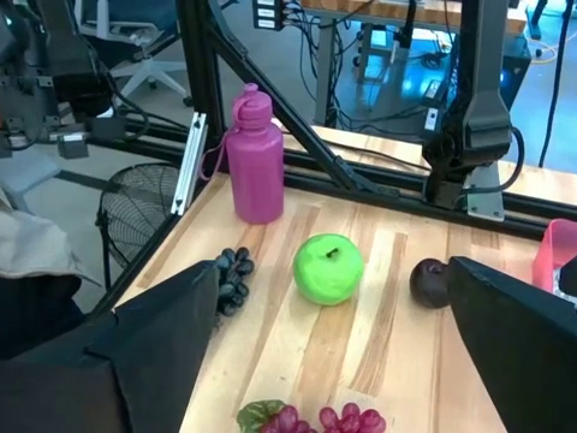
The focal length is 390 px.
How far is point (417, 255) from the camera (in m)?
0.53
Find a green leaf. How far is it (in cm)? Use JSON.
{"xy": [254, 415], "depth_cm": 33.9}
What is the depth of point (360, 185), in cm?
58.3
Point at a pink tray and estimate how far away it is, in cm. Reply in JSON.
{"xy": [566, 233], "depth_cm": 48.9}
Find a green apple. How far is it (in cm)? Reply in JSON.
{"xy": [328, 265], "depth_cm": 42.7}
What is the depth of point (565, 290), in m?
0.31
